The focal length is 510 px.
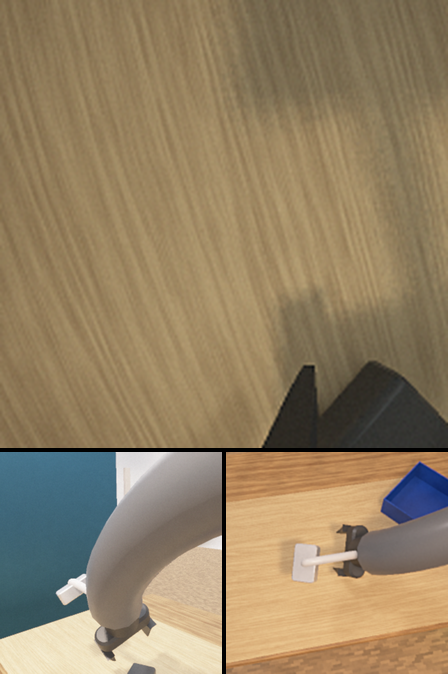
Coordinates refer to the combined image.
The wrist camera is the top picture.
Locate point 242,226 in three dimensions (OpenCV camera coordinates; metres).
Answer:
(0.006, 0.001, 0.158)

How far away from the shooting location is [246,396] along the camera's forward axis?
16.0cm

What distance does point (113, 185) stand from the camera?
150 millimetres

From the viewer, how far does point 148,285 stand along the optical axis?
0.152 meters

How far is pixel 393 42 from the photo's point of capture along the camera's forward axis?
16.8cm

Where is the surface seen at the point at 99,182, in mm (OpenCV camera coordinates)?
(-37, -13, 149)

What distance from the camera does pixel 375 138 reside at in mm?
168

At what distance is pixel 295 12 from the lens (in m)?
0.160

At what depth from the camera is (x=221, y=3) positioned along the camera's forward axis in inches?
6.09

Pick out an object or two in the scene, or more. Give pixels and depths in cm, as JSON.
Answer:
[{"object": "charger", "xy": [380, 446], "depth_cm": 14.4}]

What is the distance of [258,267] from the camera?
0.524ft
